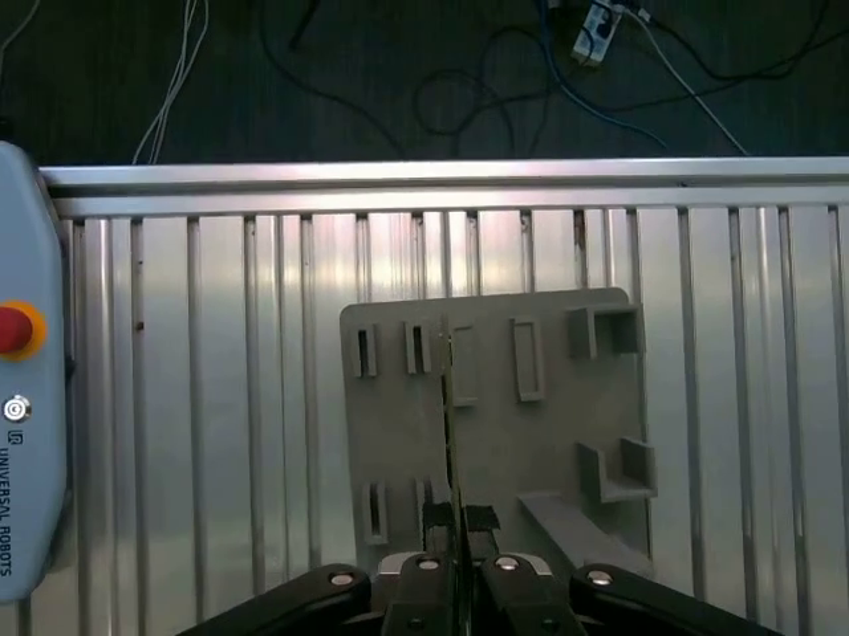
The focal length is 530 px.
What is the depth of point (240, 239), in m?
0.373
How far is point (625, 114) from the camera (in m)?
1.240
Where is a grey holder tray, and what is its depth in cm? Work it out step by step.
Pixel: (552, 451)
Edges: (351, 449), (641, 430)
Size in the image = √((641 - 351)² + (449 - 430)²) = 291 px
True size ≈ 20.6 cm
Depth = focal length · true size / size in the image = 530 · 20.6 / 291 = 37.5 cm
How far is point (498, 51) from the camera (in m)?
1.225
